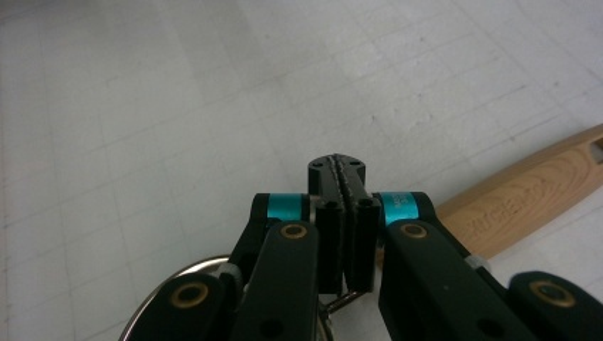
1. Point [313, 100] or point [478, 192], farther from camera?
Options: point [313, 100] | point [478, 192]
point [313, 100]
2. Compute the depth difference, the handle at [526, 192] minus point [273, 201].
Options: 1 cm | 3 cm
3 cm
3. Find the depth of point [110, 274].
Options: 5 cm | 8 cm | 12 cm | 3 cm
12 cm
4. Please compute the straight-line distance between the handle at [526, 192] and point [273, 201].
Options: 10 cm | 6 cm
10 cm
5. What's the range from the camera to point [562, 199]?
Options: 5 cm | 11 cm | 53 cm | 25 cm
11 cm
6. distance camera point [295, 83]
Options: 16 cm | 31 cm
16 cm
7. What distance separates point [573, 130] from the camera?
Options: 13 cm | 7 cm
13 cm
